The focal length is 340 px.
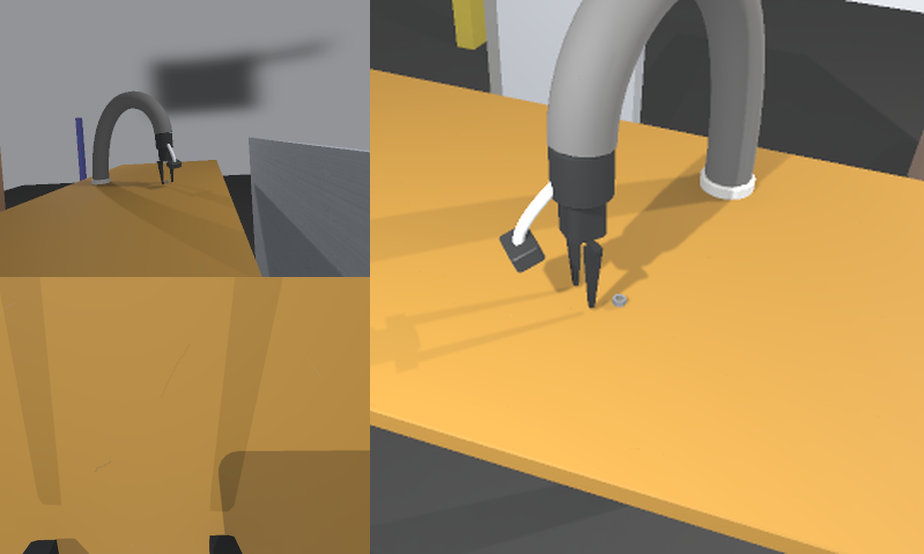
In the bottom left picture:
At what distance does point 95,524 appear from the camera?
3.92 inches

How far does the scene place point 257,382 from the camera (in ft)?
0.281

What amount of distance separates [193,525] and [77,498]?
1.39 inches

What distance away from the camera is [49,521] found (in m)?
0.099

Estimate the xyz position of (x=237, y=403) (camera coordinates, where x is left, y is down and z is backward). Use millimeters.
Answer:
(-13, -3, -87)

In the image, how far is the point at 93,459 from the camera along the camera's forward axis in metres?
0.092

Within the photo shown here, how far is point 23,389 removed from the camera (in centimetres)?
8.4

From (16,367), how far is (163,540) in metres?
0.065

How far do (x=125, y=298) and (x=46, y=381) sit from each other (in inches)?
1.13

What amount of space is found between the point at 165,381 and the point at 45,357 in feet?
0.100

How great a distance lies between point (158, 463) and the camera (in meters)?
0.093

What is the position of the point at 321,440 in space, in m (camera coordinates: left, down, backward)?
(-0.036, 0.007, -0.092)

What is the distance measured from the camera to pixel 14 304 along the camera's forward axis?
76 millimetres

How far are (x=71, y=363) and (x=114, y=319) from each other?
1.5cm

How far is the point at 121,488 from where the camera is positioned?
0.313 ft

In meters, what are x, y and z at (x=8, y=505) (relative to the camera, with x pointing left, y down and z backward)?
(0.052, 0.027, -0.096)

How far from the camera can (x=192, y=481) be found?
0.313 feet
